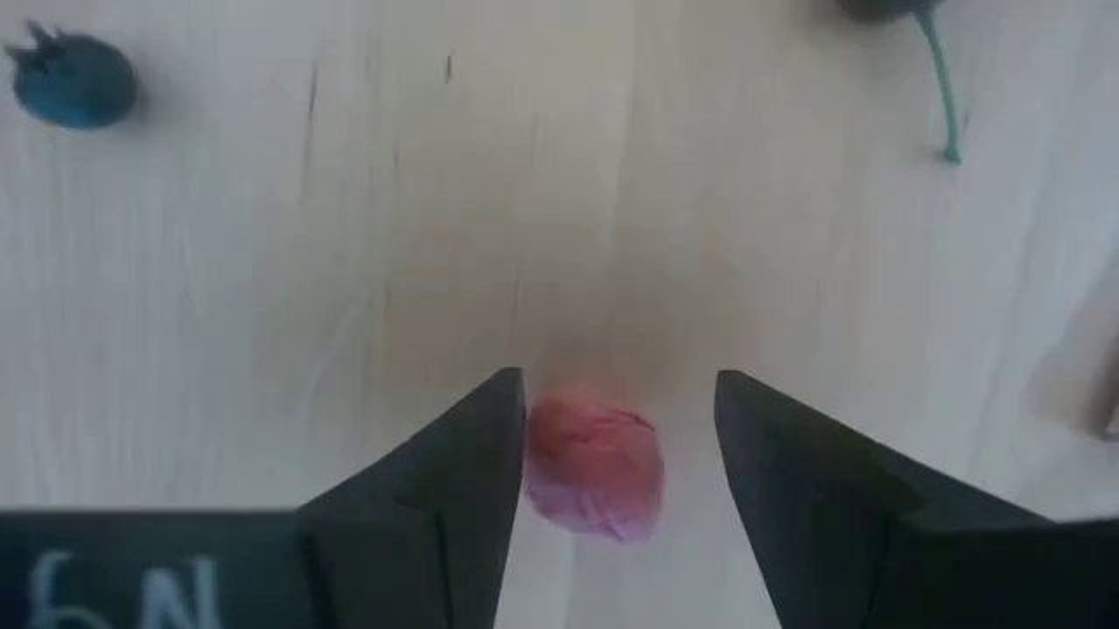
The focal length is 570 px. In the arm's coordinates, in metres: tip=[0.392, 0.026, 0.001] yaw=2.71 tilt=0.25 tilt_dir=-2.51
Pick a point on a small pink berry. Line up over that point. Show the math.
Small pink berry: at (595, 462)
Spot straight below the gripper: (615, 412)
Offset right in the picture ≈ -0.006 m
Offset up in the picture ≈ -0.007 m
Picture right, in the arm's axes = (cos(yaw), sin(yaw)) = (cos(2.71), sin(2.71)) = (-0.908, 0.418)
Picture up, in the arm's axes = (-sin(yaw), cos(yaw)) = (-0.418, -0.908)
Move = offset right · picture right + offset up · picture up = -0.006 · (-0.908, 0.418) + (-0.007) · (-0.418, -0.908) = (0.008, 0.004) m
New position = tip + move = (0.392, 0.026) + (0.008, 0.004) = (0.400, 0.030) m
Length of the move = √(0.008² + 0.004²) = 0.009 m
Lined up before the move (within 0.02 m)? 0.009 < 0.02, so yes
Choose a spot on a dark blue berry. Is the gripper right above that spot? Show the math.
Dark blue berry: at (76, 84)
Spot straight below the gripper: (615, 412)
Offset right in the picture ≈ -0.086 m
Offset up in the picture ≈ 0.056 m
Picture right, in the arm's axes = (cos(yaw), sin(yaw)) = (cos(2.71), sin(2.71)) = (-0.908, 0.418)
Picture up, in the arm's axes = (-sin(yaw), cos(yaw)) = (-0.418, -0.908)
Move = offset right · picture right + offset up · picture up = -0.086 · (-0.908, 0.418) + 0.056 · (-0.418, -0.908) = (0.055, -0.087) m
New position = tip + move = (0.392, 0.026) + (0.055, -0.087) = (0.447, -0.061) m
Length of the move = √(0.055² + (-0.087)²) = 0.103 m
Lined up (within 0.02 m)? 0.103 ≥ 0.02, so no
